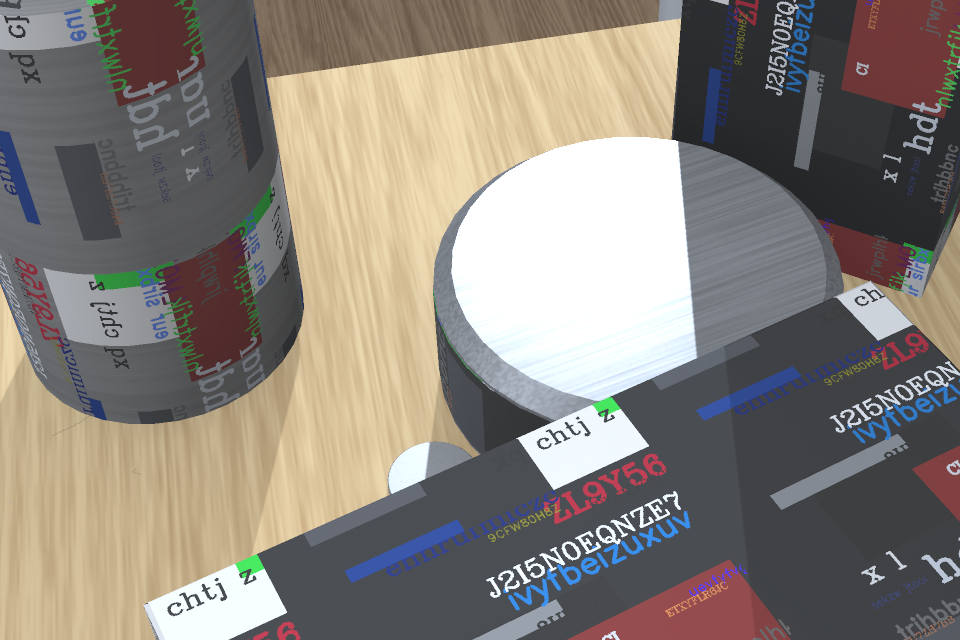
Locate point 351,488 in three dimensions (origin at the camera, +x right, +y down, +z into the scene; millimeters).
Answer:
(-27, 36, 324)

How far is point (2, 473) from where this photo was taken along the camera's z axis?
12.99 inches

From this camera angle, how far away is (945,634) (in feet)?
0.713

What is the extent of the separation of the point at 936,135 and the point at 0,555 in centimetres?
21.2

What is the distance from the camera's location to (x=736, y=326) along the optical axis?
30.5cm

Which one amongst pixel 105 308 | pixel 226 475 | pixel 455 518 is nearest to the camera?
pixel 455 518

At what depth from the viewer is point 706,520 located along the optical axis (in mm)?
231

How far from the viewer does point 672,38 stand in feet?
1.388

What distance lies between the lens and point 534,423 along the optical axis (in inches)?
11.81

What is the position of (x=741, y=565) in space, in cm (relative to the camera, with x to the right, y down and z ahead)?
(3.8, 3.6, 22.6)

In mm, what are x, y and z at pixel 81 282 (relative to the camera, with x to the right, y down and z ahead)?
(-77, -7, 298)

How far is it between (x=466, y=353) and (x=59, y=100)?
0.304ft

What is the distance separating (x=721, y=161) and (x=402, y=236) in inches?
3.23

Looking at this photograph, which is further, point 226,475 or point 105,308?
point 226,475

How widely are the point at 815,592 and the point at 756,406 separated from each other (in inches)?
1.37

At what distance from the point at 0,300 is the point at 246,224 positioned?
0.295 feet

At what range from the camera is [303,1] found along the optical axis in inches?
79.34

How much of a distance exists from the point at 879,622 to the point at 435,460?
0.127m

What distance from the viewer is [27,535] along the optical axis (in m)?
0.319

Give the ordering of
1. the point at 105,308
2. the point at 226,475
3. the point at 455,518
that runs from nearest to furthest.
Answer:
the point at 455,518 → the point at 105,308 → the point at 226,475

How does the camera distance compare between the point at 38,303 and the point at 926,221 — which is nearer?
the point at 38,303

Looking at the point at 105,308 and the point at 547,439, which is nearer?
the point at 547,439

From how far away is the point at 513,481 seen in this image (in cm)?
23.7
